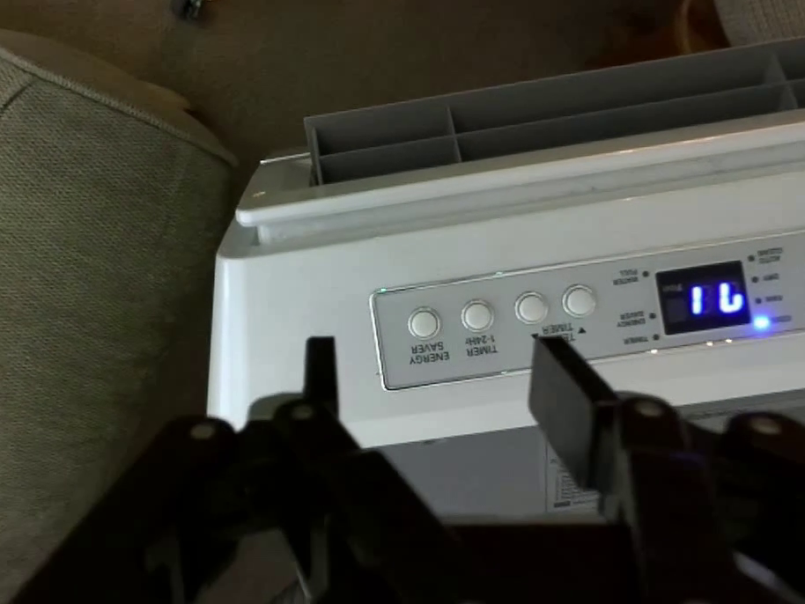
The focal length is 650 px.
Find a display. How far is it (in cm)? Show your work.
Location: (702, 290)
Endpoints: (660, 304), (745, 292)
Span in the image = sqrt((745 - 660)^2 + (304 - 292)^2) = 86 px
Real span ≈ 3.8 cm
Distance from the camera = focal length * real span / span in the image = 650 * 3.8 / 86 = 28.7 cm
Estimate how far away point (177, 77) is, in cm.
109.0
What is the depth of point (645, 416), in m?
0.122
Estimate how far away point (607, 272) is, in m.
0.304
